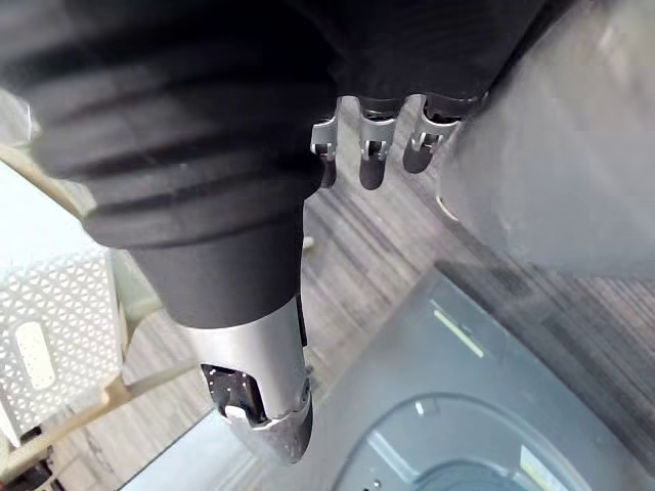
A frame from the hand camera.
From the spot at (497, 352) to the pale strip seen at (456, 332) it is 9 centimeters.
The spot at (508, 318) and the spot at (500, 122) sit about 56 centimeters from each other.
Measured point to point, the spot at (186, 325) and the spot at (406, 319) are 41 centimeters apart.
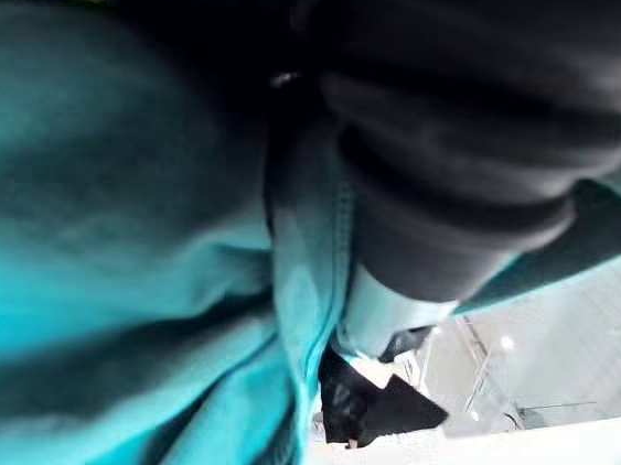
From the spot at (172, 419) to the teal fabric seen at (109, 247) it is 6 centimeters.
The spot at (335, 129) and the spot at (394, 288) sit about 4 centimeters from each other.
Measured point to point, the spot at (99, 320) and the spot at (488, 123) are 10 centimeters apart.
